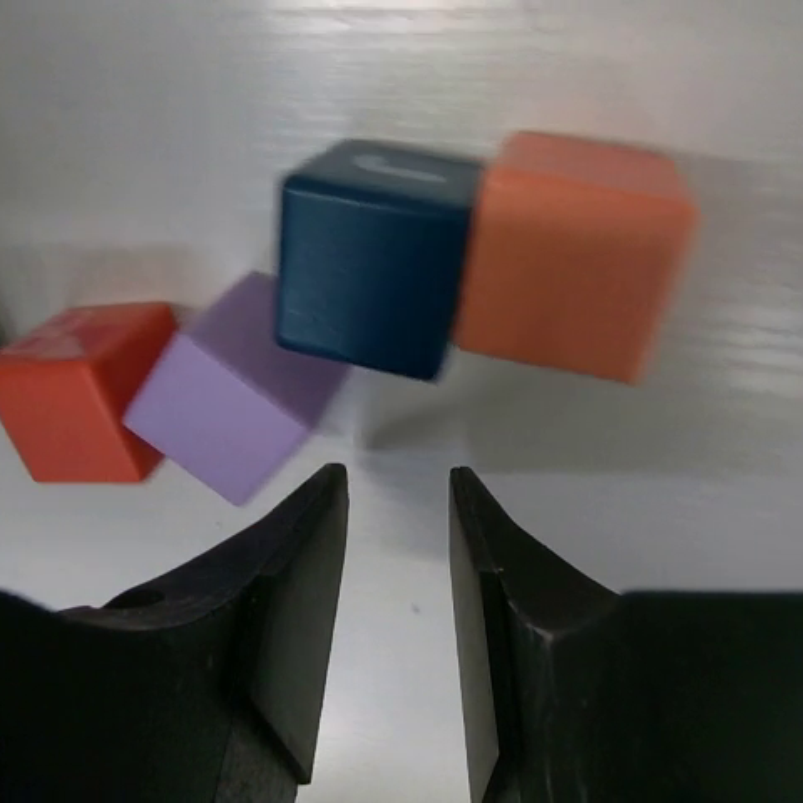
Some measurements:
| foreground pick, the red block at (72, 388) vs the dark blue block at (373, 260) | the dark blue block |
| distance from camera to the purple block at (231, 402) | 118 mm |
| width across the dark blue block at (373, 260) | 29 mm |
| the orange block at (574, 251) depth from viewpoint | 93 mm |
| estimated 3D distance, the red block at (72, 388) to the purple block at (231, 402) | 35 mm |
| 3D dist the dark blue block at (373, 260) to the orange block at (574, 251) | 30 mm |
